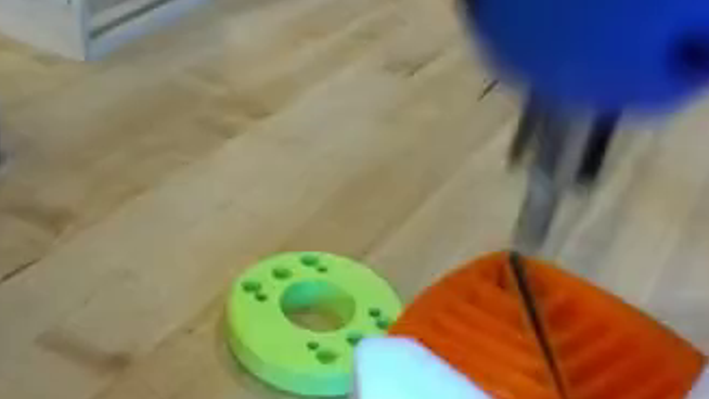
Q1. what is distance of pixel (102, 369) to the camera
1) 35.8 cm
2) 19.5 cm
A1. 1) 35.8 cm

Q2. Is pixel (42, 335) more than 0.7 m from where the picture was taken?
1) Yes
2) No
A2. 2) No

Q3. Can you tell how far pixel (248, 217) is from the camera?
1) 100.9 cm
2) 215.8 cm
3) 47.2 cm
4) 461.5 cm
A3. 3) 47.2 cm

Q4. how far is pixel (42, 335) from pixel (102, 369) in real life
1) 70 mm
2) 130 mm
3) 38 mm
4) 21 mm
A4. 3) 38 mm

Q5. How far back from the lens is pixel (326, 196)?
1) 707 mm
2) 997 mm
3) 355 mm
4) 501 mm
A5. 4) 501 mm

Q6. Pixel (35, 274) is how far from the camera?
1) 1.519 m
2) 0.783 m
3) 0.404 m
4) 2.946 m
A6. 3) 0.404 m

